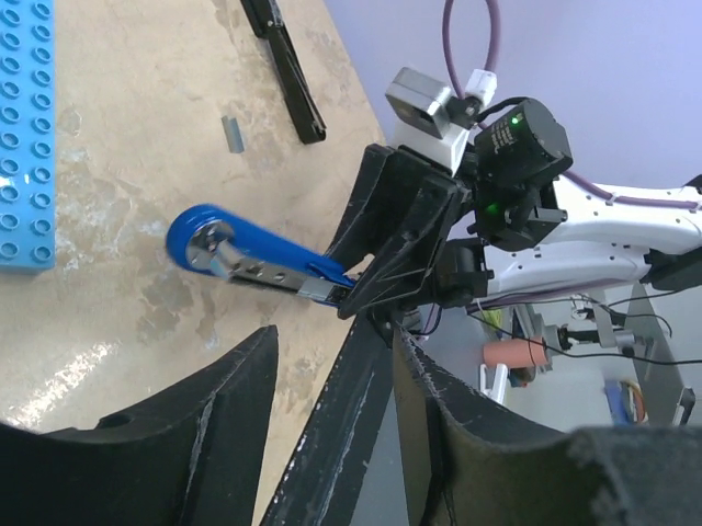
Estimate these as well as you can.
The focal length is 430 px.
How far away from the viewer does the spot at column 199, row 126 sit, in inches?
15.5 inches
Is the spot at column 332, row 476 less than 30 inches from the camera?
yes
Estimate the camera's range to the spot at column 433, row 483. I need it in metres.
0.074 metres
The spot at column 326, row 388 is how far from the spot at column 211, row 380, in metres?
0.392 metres
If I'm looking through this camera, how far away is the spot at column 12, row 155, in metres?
0.239 metres
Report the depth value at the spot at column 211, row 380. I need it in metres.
0.094 metres
